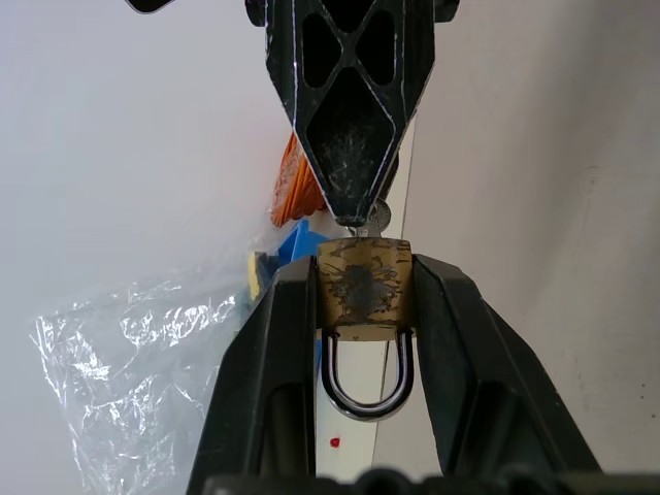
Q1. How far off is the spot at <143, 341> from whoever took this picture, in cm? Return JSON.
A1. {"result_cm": 51.4}

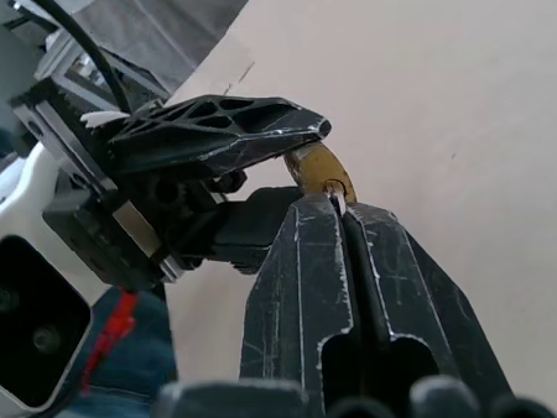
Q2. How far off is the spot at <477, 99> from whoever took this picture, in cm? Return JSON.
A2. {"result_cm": 23.8}

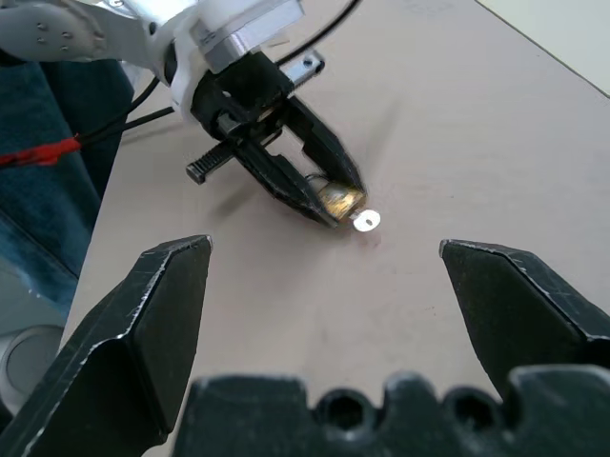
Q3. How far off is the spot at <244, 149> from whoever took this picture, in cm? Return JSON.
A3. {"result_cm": 21.5}

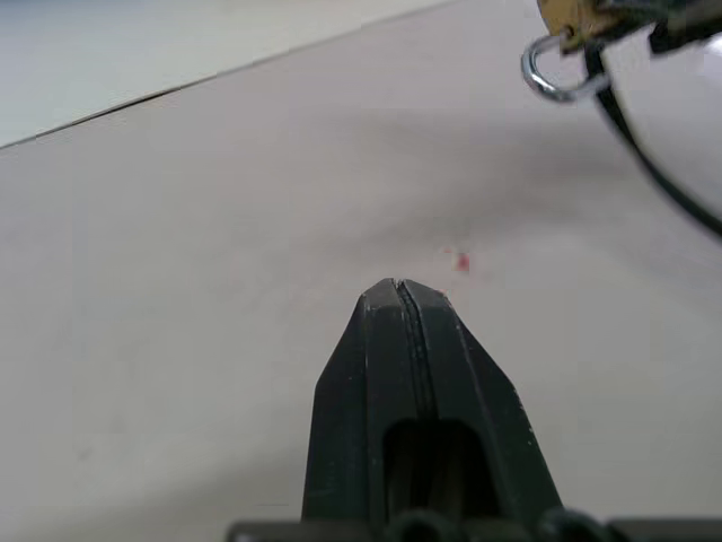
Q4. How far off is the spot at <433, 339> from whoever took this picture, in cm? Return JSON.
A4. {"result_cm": 7.0}

